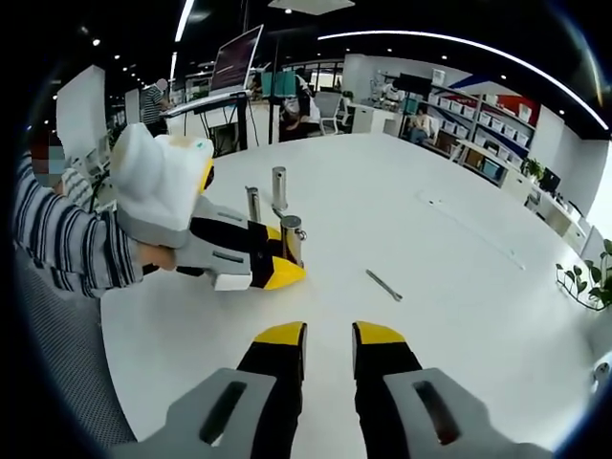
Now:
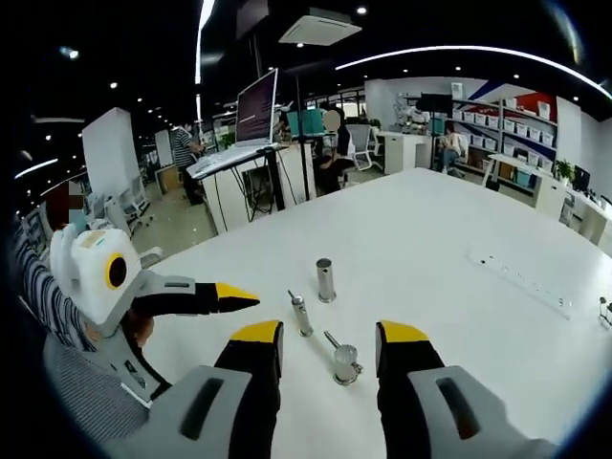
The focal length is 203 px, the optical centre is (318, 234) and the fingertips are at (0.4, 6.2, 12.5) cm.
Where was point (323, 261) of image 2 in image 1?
[278, 168]
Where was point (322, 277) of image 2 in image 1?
[276, 183]
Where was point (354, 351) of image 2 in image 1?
[298, 220]
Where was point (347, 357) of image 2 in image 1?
[291, 223]
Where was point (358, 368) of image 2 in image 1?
[301, 234]
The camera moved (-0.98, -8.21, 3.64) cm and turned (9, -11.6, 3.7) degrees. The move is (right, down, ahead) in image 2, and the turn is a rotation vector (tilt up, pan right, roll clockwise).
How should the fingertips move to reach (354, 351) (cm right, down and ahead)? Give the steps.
Match in image 1: (298, 220)
Lens distortion: too large to triangulate
Estimated depth ≈ 14.6 cm
Right of the camera ≈ 2.9 cm
Down from the camera ≈ 9.7 cm
Offset = (right, down, depth) − fingertips = (2.9, 9.7, 14.6) − (0.4, 6.2, 12.5) = (2.5, 3.5, 2.1) cm
Between the fingers? no
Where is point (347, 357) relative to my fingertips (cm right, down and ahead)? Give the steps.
Match in image 1: (291, 223)
Lens distortion: too large to triangulate
Estimated depth ≈ 14.3 cm
Right of the camera ≈ 2.4 cm
Down from the camera ≈ 10.1 cm
Offset = (right, down, depth) − fingertips = (2.4, 10.1, 14.3) − (0.4, 6.2, 12.5) = (2.0, 3.9, 1.8) cm
Between the fingers? no
